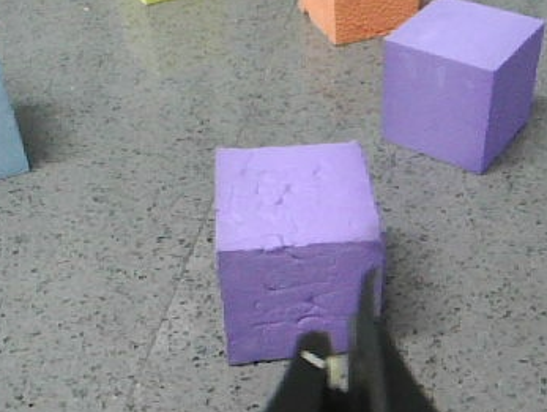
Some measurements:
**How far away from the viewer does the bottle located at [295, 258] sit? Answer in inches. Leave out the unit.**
No bottle visible

**Find a purple foam cube. Give the pixel, then the depth in inches.**
[297, 247], 10.5 inches

**What distance separates pixel [178, 142] from pixel [325, 397]? Answer in inches. Leave out the unit.**
13.1

